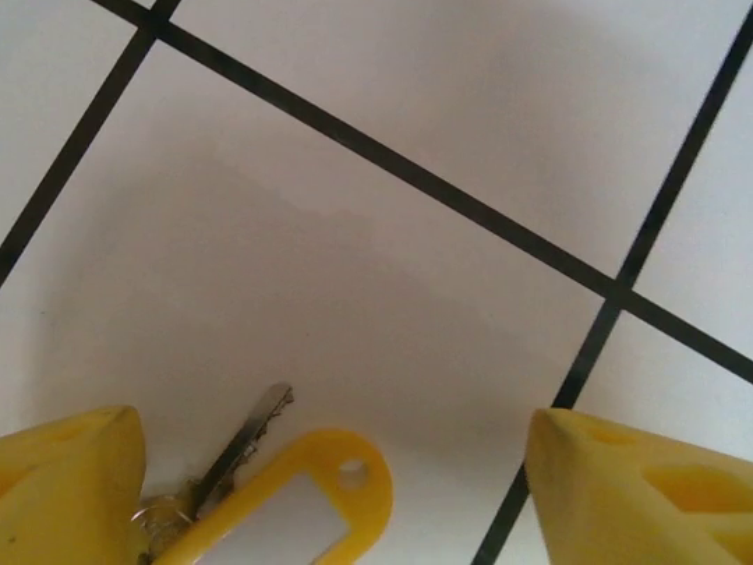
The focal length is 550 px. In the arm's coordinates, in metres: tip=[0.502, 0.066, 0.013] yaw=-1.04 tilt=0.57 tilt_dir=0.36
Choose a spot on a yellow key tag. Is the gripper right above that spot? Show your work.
Yellow key tag: pixel (349, 470)
Going straight down, the gripper lands at: (333, 431)
Gap right in the picture: about 0.003 m
Gap up in the picture: about -0.007 m
Picture right, in the arm's axes = (cos(yaw), sin(yaw)) = (cos(-1.04), sin(-1.04)) = (0.506, -0.862)
Picture up, in the arm's axes = (-sin(yaw), cos(yaw)) = (0.862, 0.506)
Move = gap right * picture right + gap up * picture up = 0.003 * (0.506, -0.862) + (-0.007) * (0.862, 0.506) = (-0.005, -0.006) m
Target = tip + move = (0.502, 0.066) + (-0.005, -0.006) = (0.497, 0.060) m
Distance to move = sqrt((-0.005)^2 + (-0.006)^2) = 0.008 m
Lined up (within 0.02 m)? 0.008 < 0.02, so yes
